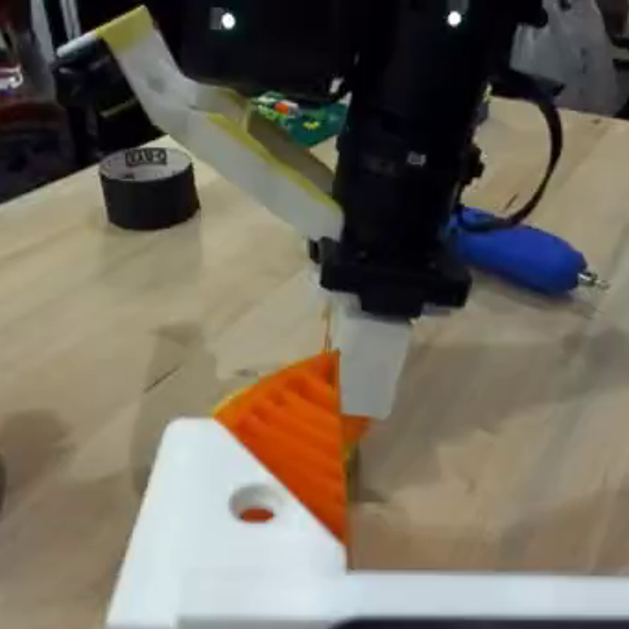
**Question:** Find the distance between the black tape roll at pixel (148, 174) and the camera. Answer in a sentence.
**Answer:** The z-distance from the camera to the black tape roll at pixel (148, 174) is 61.3 centimetres.

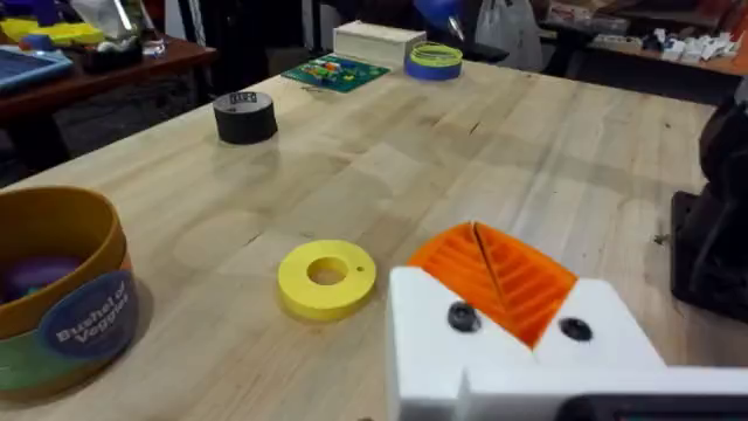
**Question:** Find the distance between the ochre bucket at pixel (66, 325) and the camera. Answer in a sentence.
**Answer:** The z-distance from the camera to the ochre bucket at pixel (66, 325) is 26.9 centimetres.

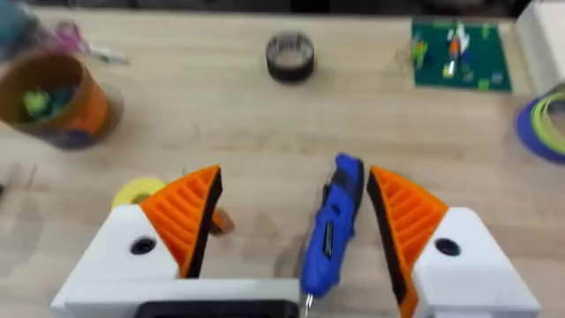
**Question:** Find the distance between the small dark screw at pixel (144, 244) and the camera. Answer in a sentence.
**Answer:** The z-distance from the camera to the small dark screw at pixel (144, 244) is 11.8 centimetres.

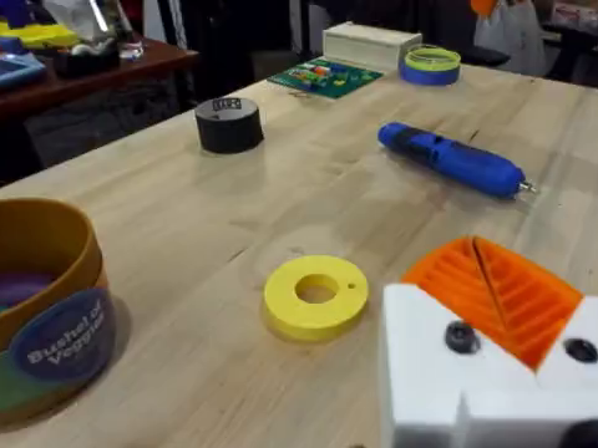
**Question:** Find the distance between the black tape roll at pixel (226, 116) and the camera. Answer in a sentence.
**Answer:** The z-distance from the camera to the black tape roll at pixel (226, 116) is 61.2 centimetres.

